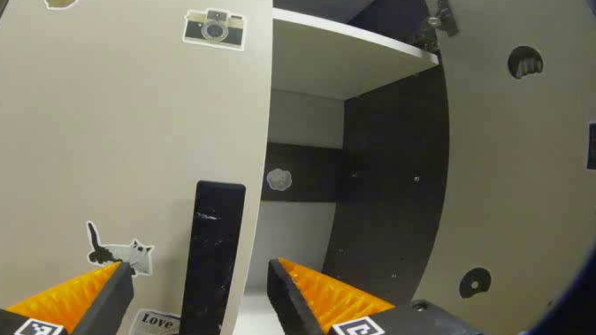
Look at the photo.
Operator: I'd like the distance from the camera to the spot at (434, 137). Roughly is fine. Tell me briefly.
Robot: 13 inches from the camera.
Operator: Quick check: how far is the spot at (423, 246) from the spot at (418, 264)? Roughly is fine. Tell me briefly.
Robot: roughly 1 inch
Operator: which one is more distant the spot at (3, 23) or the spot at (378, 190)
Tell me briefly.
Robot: the spot at (378, 190)
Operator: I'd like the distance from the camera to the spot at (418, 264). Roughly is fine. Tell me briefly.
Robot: Looks like 13 inches.
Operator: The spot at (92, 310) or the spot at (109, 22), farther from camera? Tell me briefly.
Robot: Looks like the spot at (109, 22).
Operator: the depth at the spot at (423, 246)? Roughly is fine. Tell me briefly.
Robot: About 13 inches.
